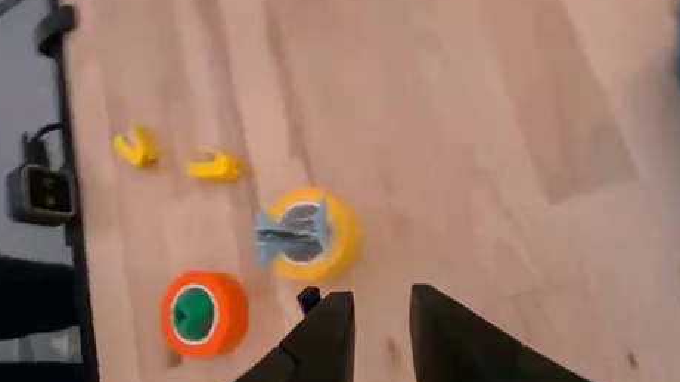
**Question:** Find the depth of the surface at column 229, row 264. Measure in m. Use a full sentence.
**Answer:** The distance from the camera to the surface at column 229, row 264 is 0.355 metres.

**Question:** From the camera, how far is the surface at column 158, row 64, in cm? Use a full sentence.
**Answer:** The surface at column 158, row 64 lies at roughly 43.0 centimetres from the camera.

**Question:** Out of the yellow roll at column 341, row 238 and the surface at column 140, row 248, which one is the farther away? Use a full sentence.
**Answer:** Comparing how far the yellow roll at column 341, row 238 and the surface at column 140, row 248 are from the camera, the farther is the surface at column 140, row 248.

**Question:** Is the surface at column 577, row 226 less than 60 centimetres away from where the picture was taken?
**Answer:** Yes.

